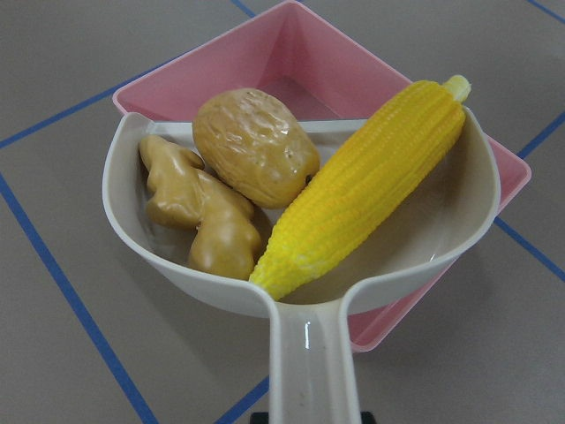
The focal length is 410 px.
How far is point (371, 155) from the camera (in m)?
0.207
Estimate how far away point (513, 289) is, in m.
0.421
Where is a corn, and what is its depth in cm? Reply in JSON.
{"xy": [389, 155], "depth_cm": 20.7}
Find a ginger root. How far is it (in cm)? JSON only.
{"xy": [191, 199], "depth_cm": 21.2}
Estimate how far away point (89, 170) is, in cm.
46.1
